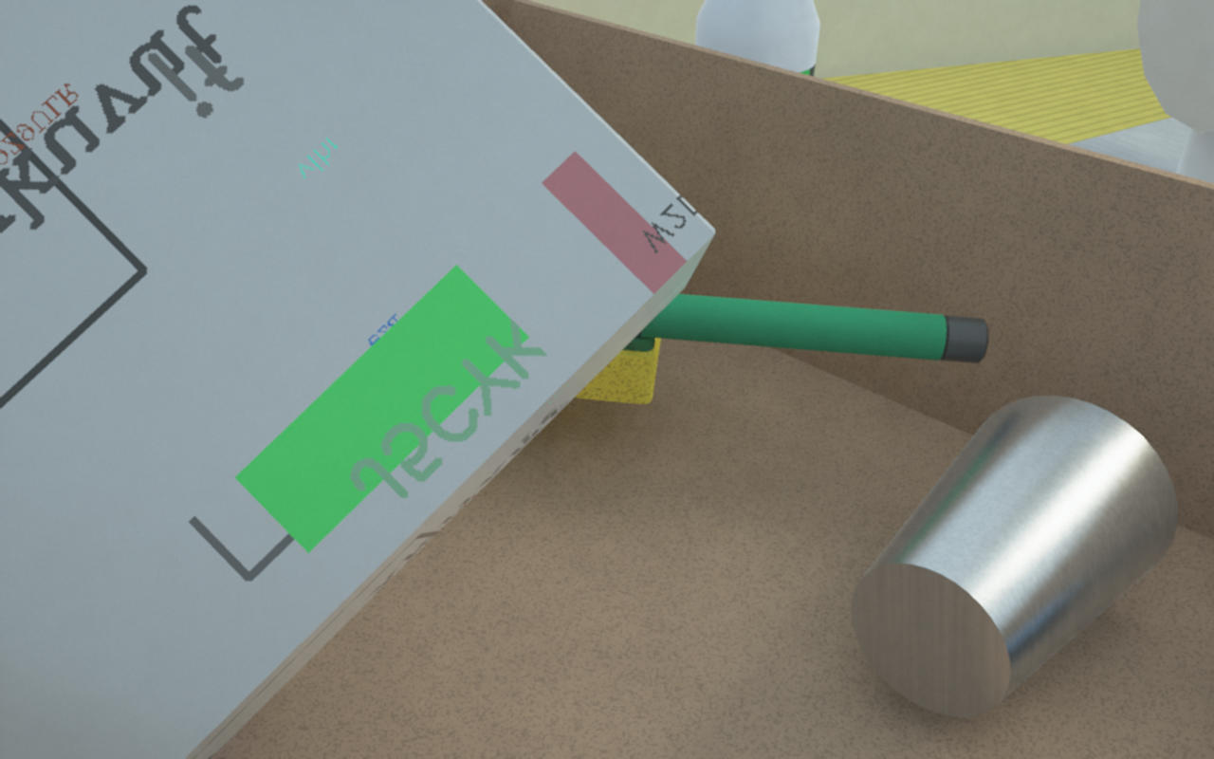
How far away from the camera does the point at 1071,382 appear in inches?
15.88

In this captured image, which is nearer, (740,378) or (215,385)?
(215,385)

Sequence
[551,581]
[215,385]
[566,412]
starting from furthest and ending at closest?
[566,412] → [551,581] → [215,385]

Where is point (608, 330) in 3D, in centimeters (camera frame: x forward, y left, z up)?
(23.0, 0.0, 1.0)

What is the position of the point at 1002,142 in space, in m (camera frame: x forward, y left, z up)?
(0.387, -0.133, 0.080)

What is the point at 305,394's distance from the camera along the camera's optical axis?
0.226m

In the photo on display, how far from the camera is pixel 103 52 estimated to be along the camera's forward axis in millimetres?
232

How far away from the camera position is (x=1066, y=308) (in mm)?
394

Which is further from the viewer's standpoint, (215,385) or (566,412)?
(566,412)

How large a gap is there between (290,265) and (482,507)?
7.09 inches

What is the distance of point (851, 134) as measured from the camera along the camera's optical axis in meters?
0.425

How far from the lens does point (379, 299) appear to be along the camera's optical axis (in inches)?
9.01

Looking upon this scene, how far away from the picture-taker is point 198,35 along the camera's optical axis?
0.766 ft

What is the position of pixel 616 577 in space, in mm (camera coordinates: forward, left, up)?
(366, -3, -63)

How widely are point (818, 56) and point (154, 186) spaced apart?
371.5 cm

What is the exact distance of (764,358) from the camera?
48.5 centimetres

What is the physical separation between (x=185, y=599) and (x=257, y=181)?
83 millimetres

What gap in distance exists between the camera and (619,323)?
0.230 meters

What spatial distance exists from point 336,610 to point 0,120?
11.9 centimetres

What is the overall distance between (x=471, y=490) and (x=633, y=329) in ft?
0.170

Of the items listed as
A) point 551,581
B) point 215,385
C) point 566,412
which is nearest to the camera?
point 215,385

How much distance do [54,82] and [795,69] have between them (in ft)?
1.122

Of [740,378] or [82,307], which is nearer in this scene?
[82,307]
